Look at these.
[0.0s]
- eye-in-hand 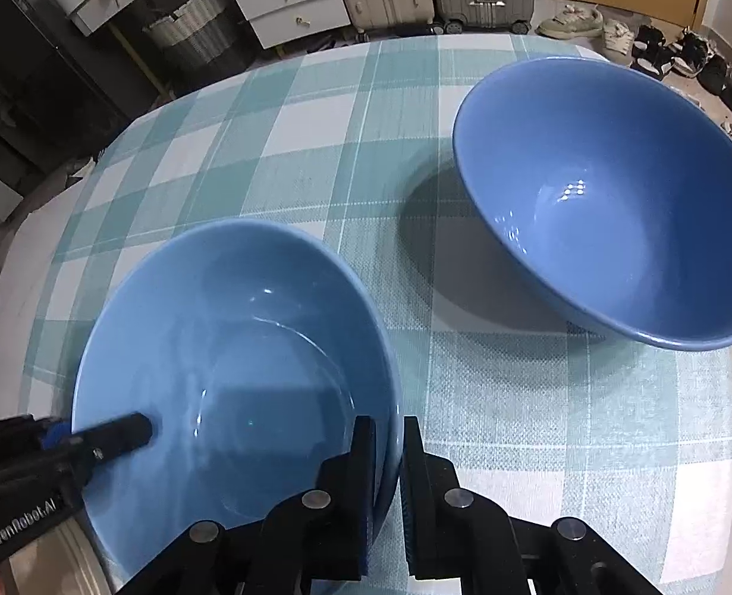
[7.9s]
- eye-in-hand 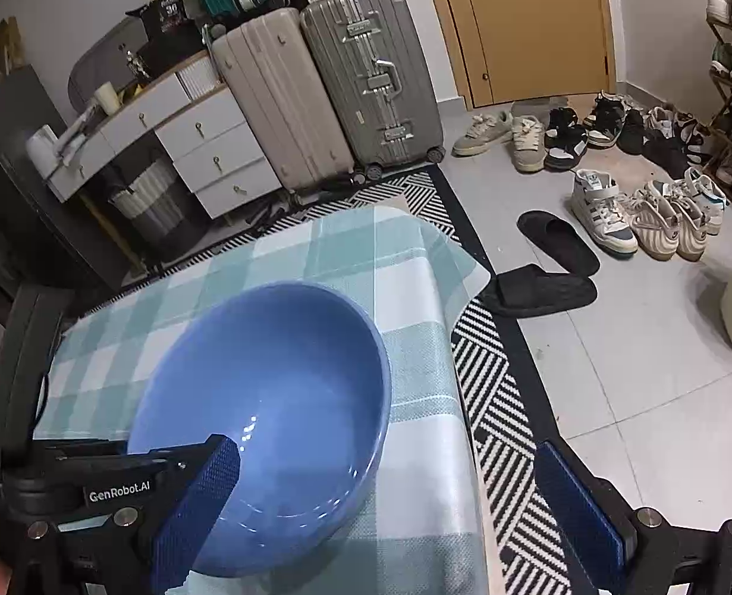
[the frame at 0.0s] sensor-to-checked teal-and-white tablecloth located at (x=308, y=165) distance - 0.276 m
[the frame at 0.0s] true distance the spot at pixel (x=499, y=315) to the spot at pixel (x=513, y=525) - 0.140 m
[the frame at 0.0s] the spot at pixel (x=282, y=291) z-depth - 0.171 m
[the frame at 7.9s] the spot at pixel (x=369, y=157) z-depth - 1.307 m
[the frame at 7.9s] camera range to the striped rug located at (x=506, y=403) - 0.645 m
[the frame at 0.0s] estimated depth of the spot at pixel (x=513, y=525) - 0.065 m
